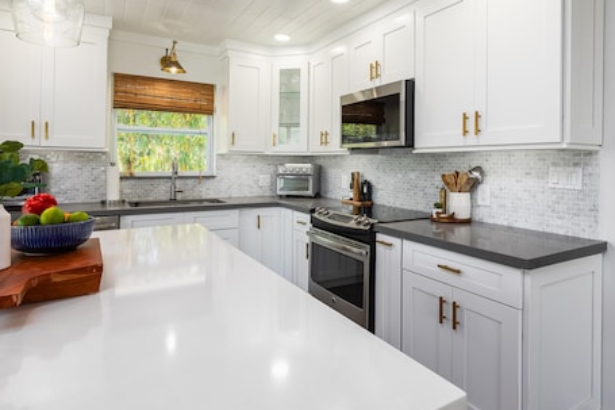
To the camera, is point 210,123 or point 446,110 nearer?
point 446,110

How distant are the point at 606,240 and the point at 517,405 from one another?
872 mm

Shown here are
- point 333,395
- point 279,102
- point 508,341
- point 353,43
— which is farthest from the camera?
point 279,102

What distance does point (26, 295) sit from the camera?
1058 millimetres

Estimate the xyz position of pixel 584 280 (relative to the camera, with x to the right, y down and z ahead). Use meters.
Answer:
(1.26, 0.34, 1.75)

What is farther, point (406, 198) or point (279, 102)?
point (279, 102)

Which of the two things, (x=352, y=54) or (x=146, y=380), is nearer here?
(x=146, y=380)

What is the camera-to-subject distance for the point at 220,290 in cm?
115

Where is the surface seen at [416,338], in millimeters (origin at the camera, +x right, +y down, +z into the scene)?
(562, 674, 2047)

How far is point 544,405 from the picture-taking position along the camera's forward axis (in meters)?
1.65

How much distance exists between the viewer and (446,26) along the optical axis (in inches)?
85.5

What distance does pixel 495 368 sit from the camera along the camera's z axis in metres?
1.68

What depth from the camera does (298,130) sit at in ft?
12.3

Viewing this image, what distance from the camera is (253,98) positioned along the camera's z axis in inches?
146

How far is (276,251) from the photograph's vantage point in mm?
3560

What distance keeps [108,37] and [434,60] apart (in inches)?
105

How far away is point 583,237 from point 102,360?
2.06 metres

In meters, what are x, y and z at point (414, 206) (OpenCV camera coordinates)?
(0.80, 0.00, 2.94)

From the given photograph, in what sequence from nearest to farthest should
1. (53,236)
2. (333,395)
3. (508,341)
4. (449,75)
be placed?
(333,395)
(53,236)
(508,341)
(449,75)

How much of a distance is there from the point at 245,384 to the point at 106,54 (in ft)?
10.7

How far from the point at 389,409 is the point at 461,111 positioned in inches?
73.7

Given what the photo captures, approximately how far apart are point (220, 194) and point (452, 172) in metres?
2.30

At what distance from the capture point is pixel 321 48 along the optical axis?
3457 millimetres
